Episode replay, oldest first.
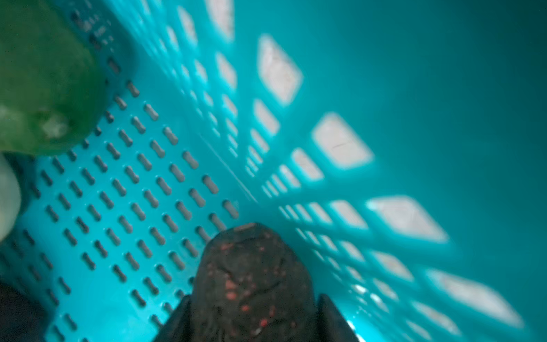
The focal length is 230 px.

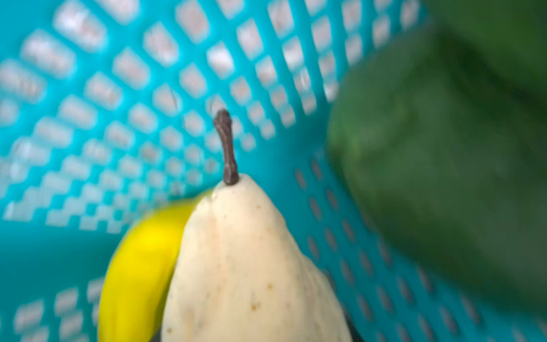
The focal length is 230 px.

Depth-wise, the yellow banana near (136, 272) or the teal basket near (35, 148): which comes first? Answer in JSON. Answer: {"answer": "teal basket"}
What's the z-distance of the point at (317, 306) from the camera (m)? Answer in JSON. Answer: {"answer_m": 0.066}
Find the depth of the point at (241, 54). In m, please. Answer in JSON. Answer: {"answer_m": 0.081}
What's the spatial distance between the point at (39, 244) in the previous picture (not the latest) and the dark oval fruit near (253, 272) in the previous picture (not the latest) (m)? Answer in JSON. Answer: {"answer_m": 0.122}
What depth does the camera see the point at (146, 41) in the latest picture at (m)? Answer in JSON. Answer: {"answer_m": 0.066}
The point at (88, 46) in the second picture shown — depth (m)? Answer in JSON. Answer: {"answer_m": 0.060}
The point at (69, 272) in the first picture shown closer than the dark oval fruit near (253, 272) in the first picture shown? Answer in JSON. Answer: {"answer": false}
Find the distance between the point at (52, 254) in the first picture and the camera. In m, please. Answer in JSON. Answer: {"answer_m": 0.112}
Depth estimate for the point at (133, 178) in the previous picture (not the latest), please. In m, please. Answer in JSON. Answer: {"answer_m": 0.114}
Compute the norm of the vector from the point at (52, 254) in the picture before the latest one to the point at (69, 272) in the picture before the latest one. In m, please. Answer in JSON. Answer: {"answer_m": 0.012}
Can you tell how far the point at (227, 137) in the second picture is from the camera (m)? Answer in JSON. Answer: {"answer_m": 0.079}
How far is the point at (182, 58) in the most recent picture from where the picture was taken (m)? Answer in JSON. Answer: {"answer_m": 0.074}
